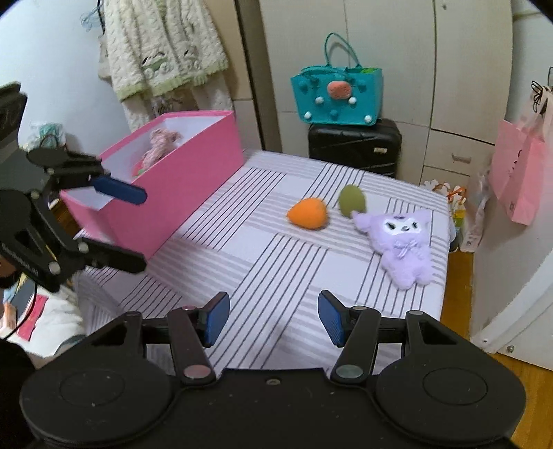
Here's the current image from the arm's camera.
1. Which way should the pink box at (185, 178) slide to get closer to the centre of the photo, right or left?
right
2. With pixel columns counted from the left edge, is the pink box at (185, 178)'s column minus the centre column negative or positive?
negative
3. Should a gripper that must stay clear of the purple plush avoid moving left from the orange toy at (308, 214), as seen by the camera?
no
4. Exchanging the purple plush with the orange toy, does the purple plush travel toward the image's left or right side?
left
